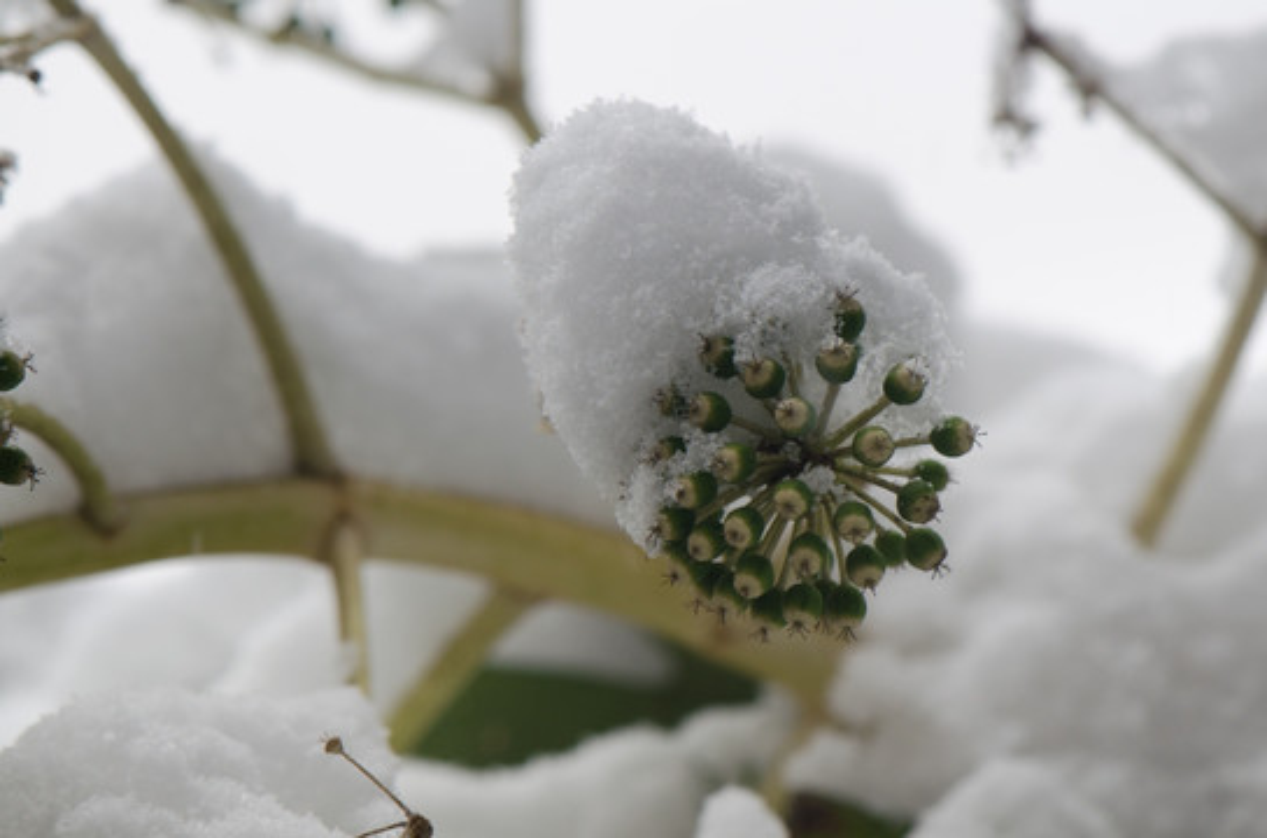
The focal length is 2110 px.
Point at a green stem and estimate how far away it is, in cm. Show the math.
Position in the image: (350, 594)
Edges: (341, 517), (364, 692)
Size in pixels = √((364 - 341)² + (692 - 517)²) = 177 px
True size ≈ 2.7 cm
Depth = focal length × true size / size in pixels = 2110 × 2.7 / 177 = 32.2 cm
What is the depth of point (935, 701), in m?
0.37
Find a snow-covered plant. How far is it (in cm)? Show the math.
Position in the image: (730, 368)
Edges: (567, 122), (879, 578)
Size in pixels = √((879 - 567)² + (578 - 122)²) = 553 px
True size ≈ 6.1 cm
Depth = focal length × true size / size in pixels = 2110 × 6.1 / 553 = 23.3 cm
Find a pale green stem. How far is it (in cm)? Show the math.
Position in the image: (455, 666)
Edges: (392, 746), (515, 594)
Size in pixels = √((515 - 392)² + (746 - 594)²) = 196 px
True size ≈ 3.4 cm
Depth = focal length × true size / size in pixels = 2110 × 3.4 / 196 = 36.6 cm
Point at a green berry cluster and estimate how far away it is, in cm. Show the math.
Position in the image: (800, 485)
Edges: (697, 608), (911, 359)
Size in pixels = √((911 - 697)² + (608 - 359)²) = 328 px
True size ≈ 3.6 cm
Depth = focal length × true size / size in pixels = 2110 × 3.6 / 328 = 23.2 cm
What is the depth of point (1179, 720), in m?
0.36
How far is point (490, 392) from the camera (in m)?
0.36
